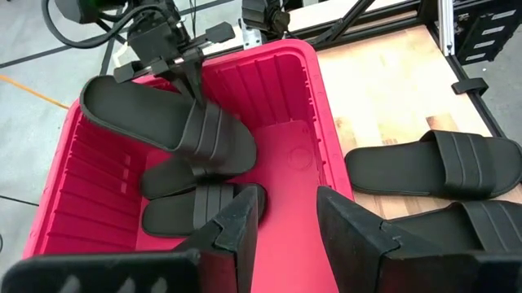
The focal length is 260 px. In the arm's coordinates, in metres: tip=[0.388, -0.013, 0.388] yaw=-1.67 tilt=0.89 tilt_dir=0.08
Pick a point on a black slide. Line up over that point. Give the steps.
Black slide: pixel (457, 166)
Where the gripper would land: (319, 275)
Error right in the picture ≈ 0.234 m
Error up in the picture ≈ 0.147 m
Picture right, in the arm's axes = (cos(yaw), sin(yaw)) = (cos(-1.67), sin(-1.67)) = (-0.099, -0.995)
Picture up, in the arm's axes = (-sin(yaw), cos(yaw)) = (0.995, -0.099)
Move = error right × picture right + error up × picture up = 0.234 × (-0.099, -0.995) + 0.147 × (0.995, -0.099) = (0.123, -0.247) m
Target = tip + move = (0.388, -0.013) + (0.123, -0.247) = (0.511, -0.260) m
Distance to move = √(0.123² + (-0.247)²) = 0.276 m
Lined up to begin with (within 0.02 m)? 0.276 ≥ 0.02, so no
